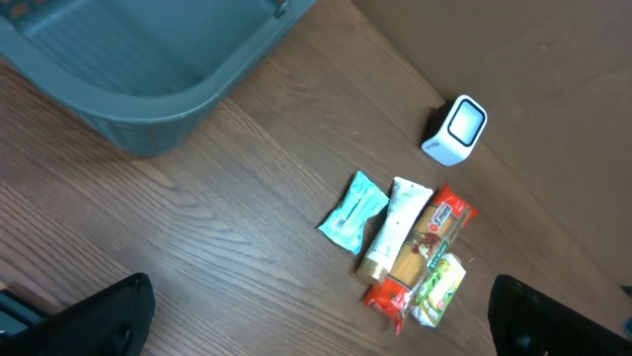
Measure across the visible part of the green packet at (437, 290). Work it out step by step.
Physical span ≈ 14.0 cm
Opposite edges: (419, 322), (456, 257)
Span in pixels = √((456 - 419)² + (322 - 257)²) = 75 px
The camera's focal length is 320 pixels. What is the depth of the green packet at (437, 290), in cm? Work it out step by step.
Distance = focal length · physical span / span in pixels = 320 · 14.0 / 75 = 59.7 cm
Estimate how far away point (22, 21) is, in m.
0.413
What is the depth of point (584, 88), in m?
0.585
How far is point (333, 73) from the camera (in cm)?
62.6
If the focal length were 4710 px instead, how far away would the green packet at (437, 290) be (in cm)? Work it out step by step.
Distance = focal length · physical span / span in pixels = 4710 · 14.0 / 75 = 879.2 cm
